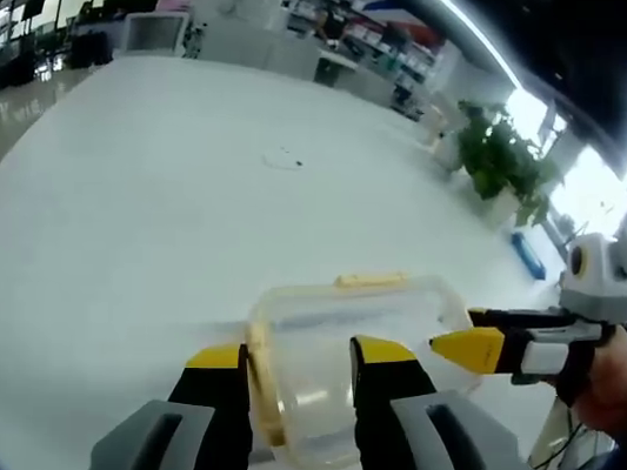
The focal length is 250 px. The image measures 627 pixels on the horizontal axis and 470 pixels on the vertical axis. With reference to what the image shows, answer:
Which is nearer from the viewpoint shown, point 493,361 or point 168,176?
point 493,361

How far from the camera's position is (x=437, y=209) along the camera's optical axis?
46.7 centimetres

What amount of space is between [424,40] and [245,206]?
5.72 m

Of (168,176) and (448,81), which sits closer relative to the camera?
(168,176)

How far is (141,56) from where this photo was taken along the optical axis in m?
0.53

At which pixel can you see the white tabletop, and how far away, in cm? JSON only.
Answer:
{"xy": [153, 215], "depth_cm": 21.2}

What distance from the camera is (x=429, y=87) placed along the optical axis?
4493 millimetres

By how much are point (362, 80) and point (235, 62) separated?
2.27 metres

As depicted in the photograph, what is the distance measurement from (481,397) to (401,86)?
5.57 metres

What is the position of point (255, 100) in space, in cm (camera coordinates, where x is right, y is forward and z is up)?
(-12.8, 49.7, 30.5)

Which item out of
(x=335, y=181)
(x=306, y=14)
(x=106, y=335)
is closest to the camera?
(x=106, y=335)

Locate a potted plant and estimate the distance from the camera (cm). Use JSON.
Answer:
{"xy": [500, 162], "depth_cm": 48.8}

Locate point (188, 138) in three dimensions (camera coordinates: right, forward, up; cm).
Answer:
(-18.2, 31.4, 14.2)

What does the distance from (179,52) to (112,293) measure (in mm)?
1838

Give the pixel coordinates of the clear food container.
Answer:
[347, 356]

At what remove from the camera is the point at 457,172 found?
2.321 ft

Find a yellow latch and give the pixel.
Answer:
(371, 280)

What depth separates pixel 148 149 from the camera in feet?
0.88

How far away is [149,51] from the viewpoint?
1030mm

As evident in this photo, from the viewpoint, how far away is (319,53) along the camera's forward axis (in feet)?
2.58

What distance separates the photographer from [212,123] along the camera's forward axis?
1.191 feet
